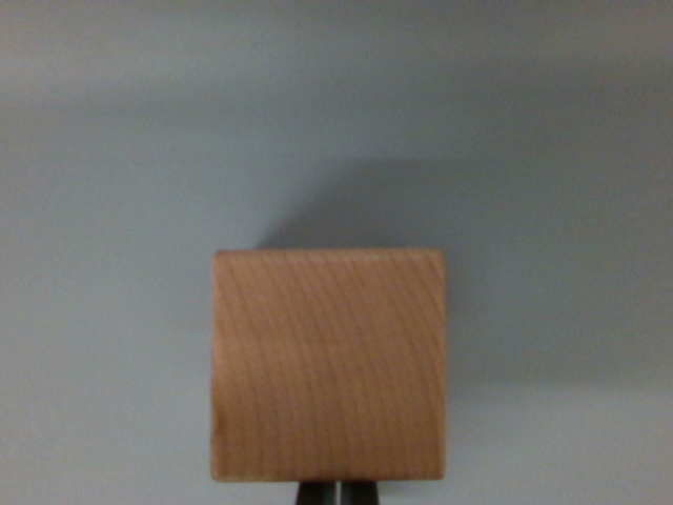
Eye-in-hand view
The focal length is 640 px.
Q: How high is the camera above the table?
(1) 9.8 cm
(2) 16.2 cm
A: (2) 16.2 cm
